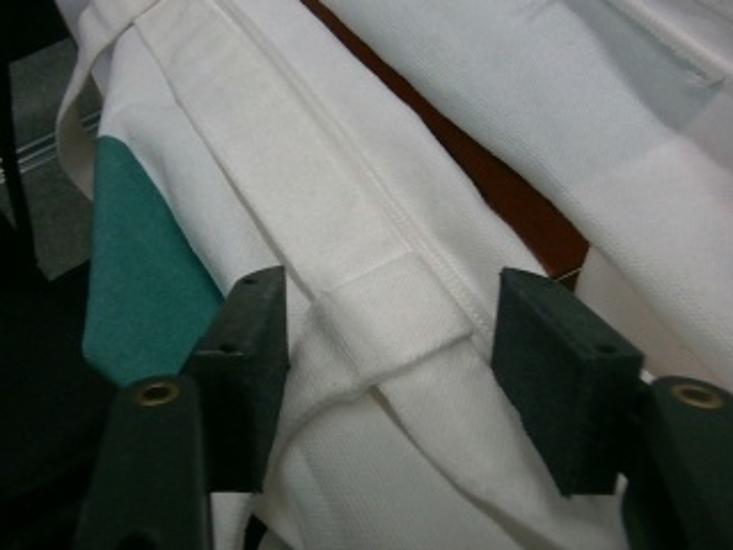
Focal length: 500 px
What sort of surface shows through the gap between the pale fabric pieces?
A reddish-brown surface
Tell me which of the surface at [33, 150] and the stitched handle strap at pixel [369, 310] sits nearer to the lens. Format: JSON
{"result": "stitched handle strap at pixel [369, 310]"}
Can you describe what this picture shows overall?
Two dark gripper jaws are positioned over white woven fabric with stitched straps, possibly cloth bags. A green area shows on the left of the fabric, and a reddish-brown surface is visible in a gap on the right. The far left is dark, with a bit of grey floor in view.
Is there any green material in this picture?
Yes, there is a green patch on the left side.
